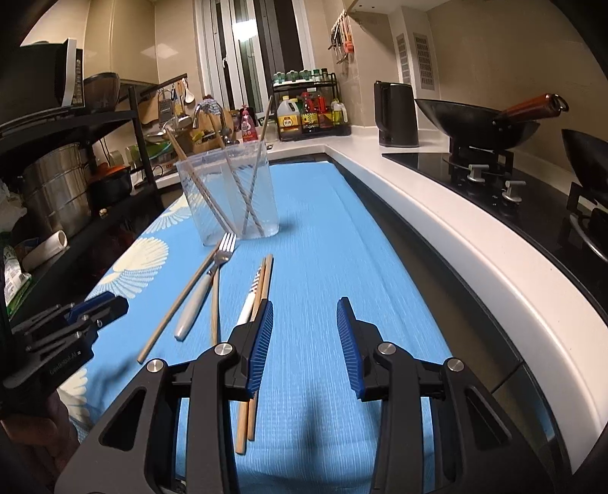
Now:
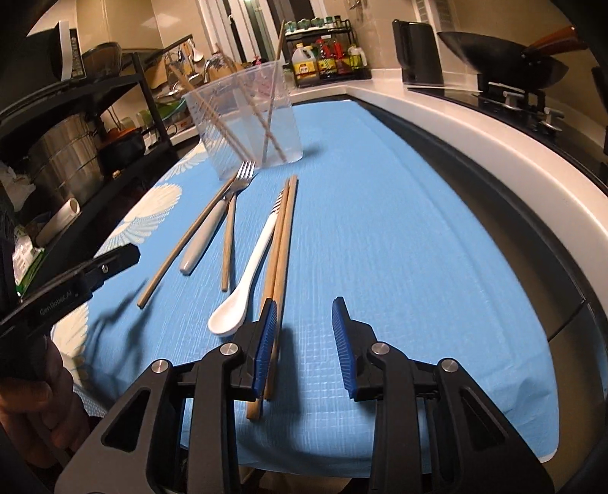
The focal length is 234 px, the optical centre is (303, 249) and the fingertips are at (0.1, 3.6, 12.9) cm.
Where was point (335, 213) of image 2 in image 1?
[303, 296]
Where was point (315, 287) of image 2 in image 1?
[284, 361]
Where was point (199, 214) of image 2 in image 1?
[187, 283]
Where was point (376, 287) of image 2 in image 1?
[329, 363]
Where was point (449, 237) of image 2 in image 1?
[394, 321]
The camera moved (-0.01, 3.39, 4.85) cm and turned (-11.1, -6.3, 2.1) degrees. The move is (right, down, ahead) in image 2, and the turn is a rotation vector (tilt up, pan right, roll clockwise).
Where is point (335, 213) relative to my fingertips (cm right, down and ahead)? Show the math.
In image 1: (303, 296)
Lens distortion: small
Without the rotation = (303, 296) rotated by (11.1, 6.3, -2.1) degrees = (330, 250)
Shift in y = 250 - 213 = 37 px
Pixels from centre = 250 - 249 = 1 px
Depth = (focal length · move down - pixels from centre · move ahead) / shift = (234 · 3.39 - 1 · 4.85) / 37 = (793.26 - 4.85) / 37 = 788.41 / 37 = 21.3 cm
Right of the camera = (x - centre x) · depth / focal length = (335 - 303) · 21.3 / 234 = 2.9 cm
Down from the camera = (y - centre y) · depth / focal length = (213 - 249) · 21.3 / 234 = -3.3 cm
From the fingertips = (right, down, depth) - fingertips = (2.9, -3.3, 21.3) - (0.1, 3.6, 12.9) = (2.8, -6.9, 8.4) cm
Between the fingers? no
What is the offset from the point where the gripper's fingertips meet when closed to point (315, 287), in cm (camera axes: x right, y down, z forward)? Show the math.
In image 1: (284, 361)
Lens distortion: too large to triangulate
Estimated depth ≈ 15.0 cm
Right of the camera = (x - centre x) · depth / focal length = (315 - 303) · 15.0 / 234 = 0.8 cm
Down from the camera = (y - centre y) · depth / focal length = (287 - 249) · 15.0 / 234 = 2.4 cm
From the fingertips = (right, down, depth) - fingertips = (0.8, 2.4, 15.0) - (0.1, 3.6, 12.9) = (0.7, -1.2, 2.1) cm
Between the fingers? no
